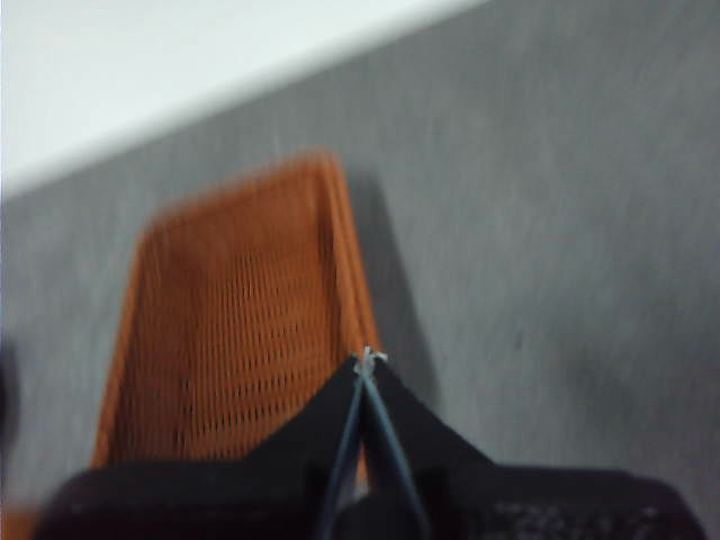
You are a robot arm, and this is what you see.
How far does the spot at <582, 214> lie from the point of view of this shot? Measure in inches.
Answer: It's roughly 14.5 inches from the lens.
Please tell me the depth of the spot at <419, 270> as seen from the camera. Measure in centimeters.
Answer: 38.8 centimeters.
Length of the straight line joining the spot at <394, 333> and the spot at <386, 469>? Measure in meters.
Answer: roughly 0.272 meters
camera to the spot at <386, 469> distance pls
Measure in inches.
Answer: Looks like 3.7 inches.
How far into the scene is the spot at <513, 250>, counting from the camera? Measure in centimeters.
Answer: Estimated at 37.1 centimeters.
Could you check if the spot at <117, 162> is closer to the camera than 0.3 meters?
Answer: nope
